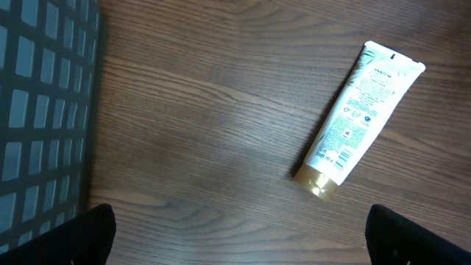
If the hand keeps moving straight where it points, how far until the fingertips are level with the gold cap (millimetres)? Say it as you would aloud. one hundred forty-eight millimetres
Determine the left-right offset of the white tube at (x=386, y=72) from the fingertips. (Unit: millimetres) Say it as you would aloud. one hundred eighty-three millimetres right
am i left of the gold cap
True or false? true
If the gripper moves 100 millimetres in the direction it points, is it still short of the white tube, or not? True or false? true
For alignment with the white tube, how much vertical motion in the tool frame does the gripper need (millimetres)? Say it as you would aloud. twelve millimetres up
